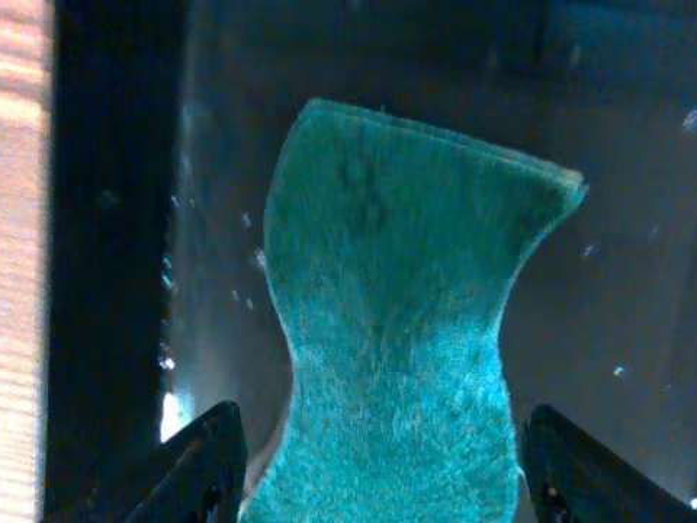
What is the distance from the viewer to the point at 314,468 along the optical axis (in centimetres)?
11.9

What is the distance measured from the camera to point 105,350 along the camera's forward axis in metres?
0.127

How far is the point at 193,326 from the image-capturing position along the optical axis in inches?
5.78

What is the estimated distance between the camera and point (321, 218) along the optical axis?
10.8cm

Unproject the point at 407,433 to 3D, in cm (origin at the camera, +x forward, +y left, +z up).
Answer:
(11.2, -1.4, -4.1)

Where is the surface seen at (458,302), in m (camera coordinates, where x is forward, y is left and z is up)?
(0.107, -0.025, -0.009)

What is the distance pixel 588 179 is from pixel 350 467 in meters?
0.100

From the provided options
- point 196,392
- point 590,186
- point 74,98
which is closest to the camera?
point 74,98

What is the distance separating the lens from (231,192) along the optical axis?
140mm

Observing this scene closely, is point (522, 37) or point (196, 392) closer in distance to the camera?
point (522, 37)

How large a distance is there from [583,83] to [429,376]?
90mm

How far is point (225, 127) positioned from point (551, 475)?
0.119m

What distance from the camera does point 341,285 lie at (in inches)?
4.32

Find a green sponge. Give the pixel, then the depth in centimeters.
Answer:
(395, 291), 10.7 centimeters

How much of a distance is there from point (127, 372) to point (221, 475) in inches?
2.47

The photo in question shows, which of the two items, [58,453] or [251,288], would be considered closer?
[58,453]

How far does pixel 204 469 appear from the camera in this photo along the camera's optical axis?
3.08 inches

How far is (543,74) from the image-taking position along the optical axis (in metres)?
0.126
